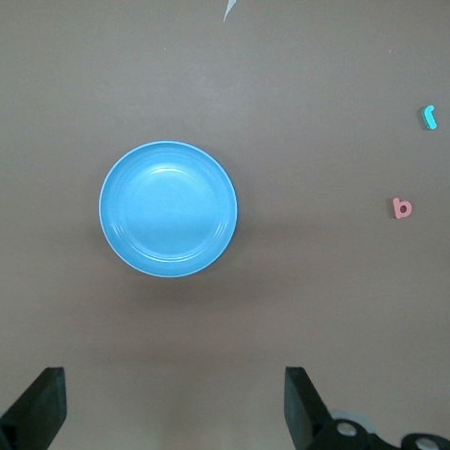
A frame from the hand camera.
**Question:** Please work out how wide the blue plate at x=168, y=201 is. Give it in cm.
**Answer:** 19.6 cm.

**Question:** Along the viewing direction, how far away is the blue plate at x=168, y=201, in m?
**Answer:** 0.544 m.

